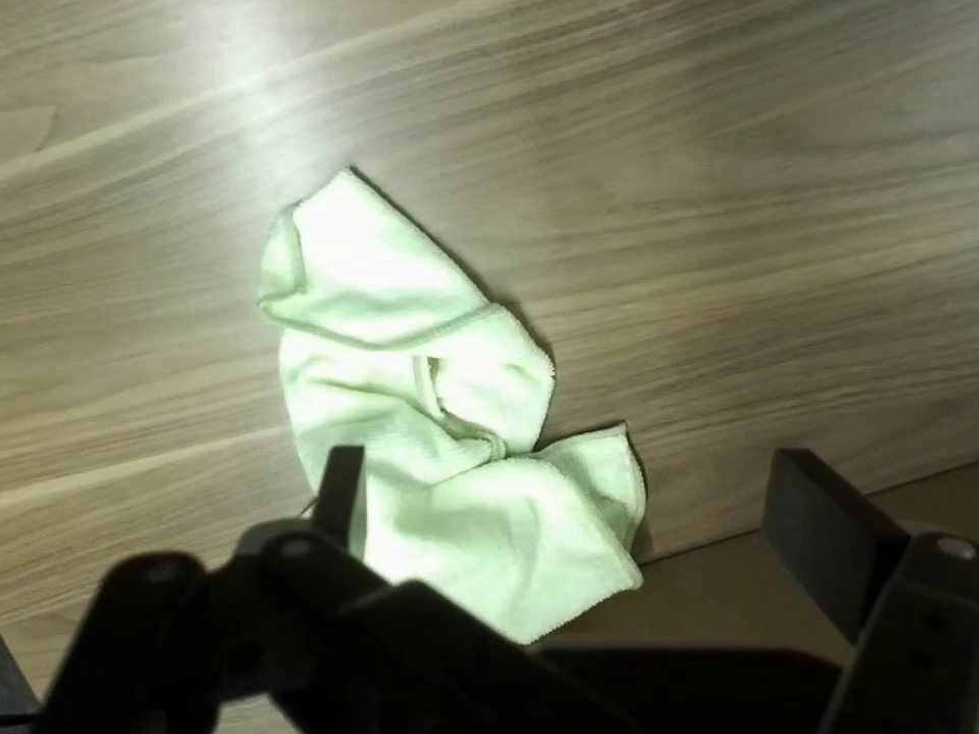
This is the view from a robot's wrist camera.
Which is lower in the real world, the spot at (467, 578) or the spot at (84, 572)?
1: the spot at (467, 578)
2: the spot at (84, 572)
2
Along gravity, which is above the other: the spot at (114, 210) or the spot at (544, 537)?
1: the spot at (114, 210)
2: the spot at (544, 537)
2
